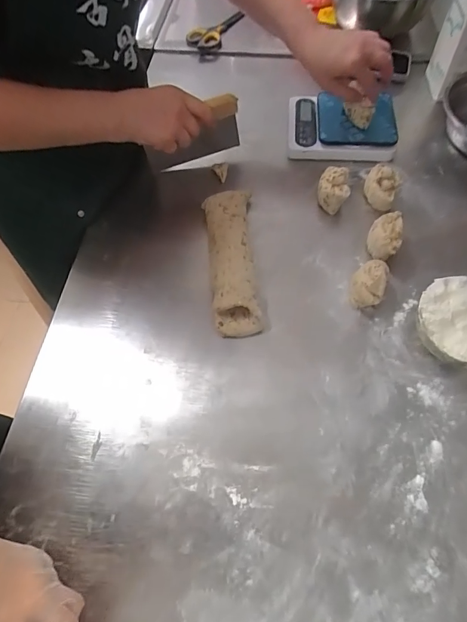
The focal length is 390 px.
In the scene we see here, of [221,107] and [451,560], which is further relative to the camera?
[221,107]

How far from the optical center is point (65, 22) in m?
0.413

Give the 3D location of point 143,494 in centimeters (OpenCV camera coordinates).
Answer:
(-9.6, 19.6, 41.8)

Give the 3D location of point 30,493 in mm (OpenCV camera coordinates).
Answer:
(-221, 198, 425)

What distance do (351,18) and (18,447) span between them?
95.9cm

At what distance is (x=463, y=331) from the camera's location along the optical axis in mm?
448

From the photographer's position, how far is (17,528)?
0.408 m

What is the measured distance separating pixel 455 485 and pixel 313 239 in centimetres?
34.7

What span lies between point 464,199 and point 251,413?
53.0 centimetres

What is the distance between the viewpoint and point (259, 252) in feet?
1.845

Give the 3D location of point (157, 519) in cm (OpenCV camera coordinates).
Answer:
(-7.9, 21.6, 40.6)

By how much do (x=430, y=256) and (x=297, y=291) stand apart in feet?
1.177

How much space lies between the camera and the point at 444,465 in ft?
1.386

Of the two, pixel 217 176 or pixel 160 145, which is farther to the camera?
pixel 217 176

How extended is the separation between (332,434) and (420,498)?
106mm

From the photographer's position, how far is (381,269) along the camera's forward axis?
0.484 m

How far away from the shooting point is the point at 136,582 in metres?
0.384

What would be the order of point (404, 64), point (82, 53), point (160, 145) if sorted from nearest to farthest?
point (82, 53)
point (160, 145)
point (404, 64)

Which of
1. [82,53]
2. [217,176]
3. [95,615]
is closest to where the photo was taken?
[95,615]

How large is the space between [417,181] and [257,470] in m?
0.516

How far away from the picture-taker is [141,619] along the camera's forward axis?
0.371 m

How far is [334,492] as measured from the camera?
0.414m

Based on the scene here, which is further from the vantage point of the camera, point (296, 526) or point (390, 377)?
point (390, 377)
